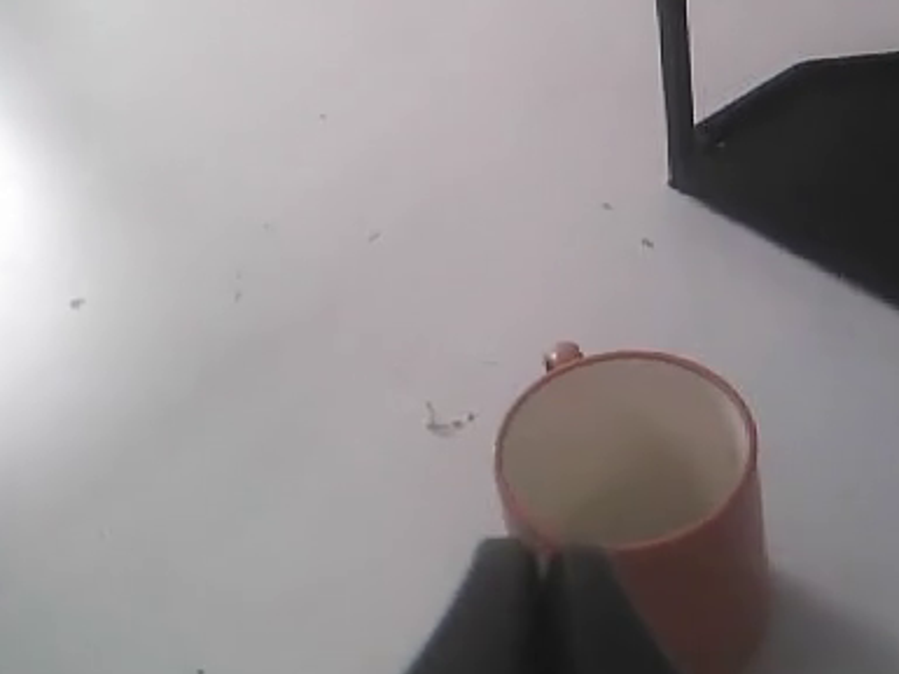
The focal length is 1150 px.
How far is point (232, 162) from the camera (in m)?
0.711
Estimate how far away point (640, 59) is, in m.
0.724
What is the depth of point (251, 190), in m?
0.681
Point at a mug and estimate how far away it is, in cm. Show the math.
Position in the image: (626, 453)
Endpoints: (536, 386), (767, 585)
Span in the image = √((767 - 536)² + (585 - 386)²) = 305 px
Real span ≈ 10.4 cm
Depth = focal length × real span / span in the image = 1150 × 10.4 / 305 = 39.2 cm
